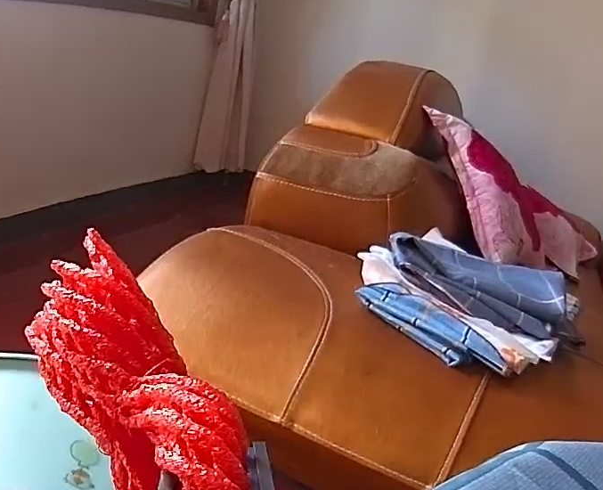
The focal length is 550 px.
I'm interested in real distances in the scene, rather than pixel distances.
Prompt: How far is it from the spot at pixel (448, 454) over to the spot at pixel (504, 392)?
Response: 0.15 metres

Prompt: How far is it from the spot at pixel (65, 133) over to the spot at pixel (304, 464)?
Response: 1.55 metres

Prompt: How far is it from the spot at pixel (18, 209) over to the spot at pixel (424, 11)?
Response: 1.98 metres

